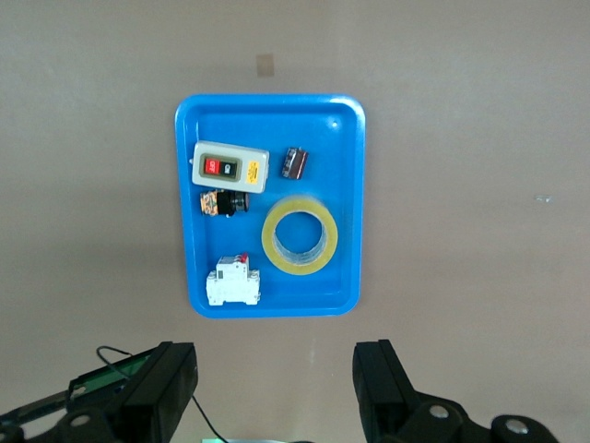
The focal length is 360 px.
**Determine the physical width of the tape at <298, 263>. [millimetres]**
My estimate is 108 millimetres.

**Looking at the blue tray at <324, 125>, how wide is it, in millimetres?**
It measures about 261 millimetres.

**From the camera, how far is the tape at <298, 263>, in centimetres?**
About 52.9 centimetres from the camera.

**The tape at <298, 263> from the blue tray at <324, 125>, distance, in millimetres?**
Roughly 207 millimetres.

